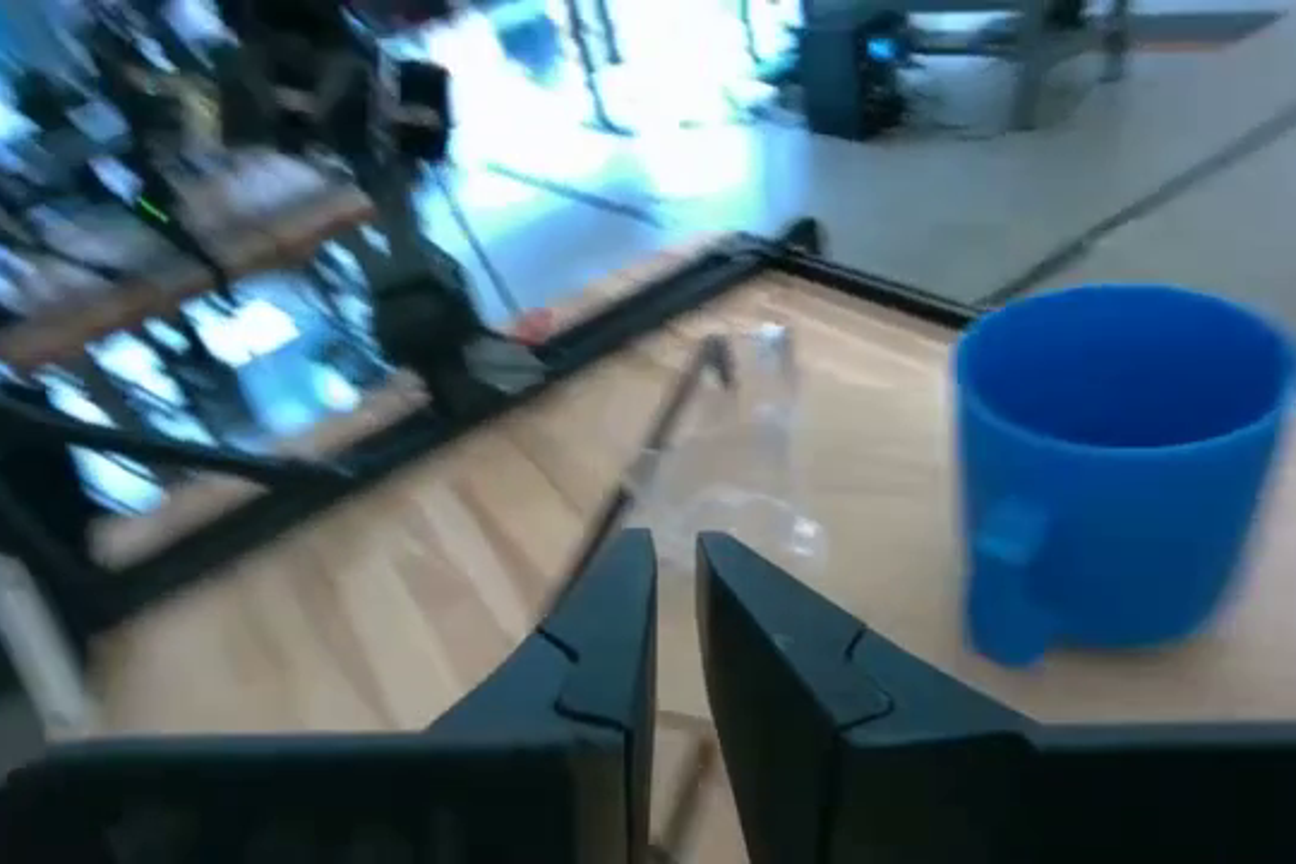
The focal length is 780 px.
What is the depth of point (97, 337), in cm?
146.2
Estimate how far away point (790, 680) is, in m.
0.068
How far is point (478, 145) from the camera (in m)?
4.761
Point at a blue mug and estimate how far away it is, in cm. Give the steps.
Pixel: (1126, 380)
Endpoints: (1123, 287), (1142, 644)
Size in the image = sqrt((1142 - 1123)^2 + (644 - 287)^2) = 358 px
Actual size: about 10.8 cm
Depth = focal length * actual size / size in the image = 780 * 10.8 / 358 = 23.5 cm
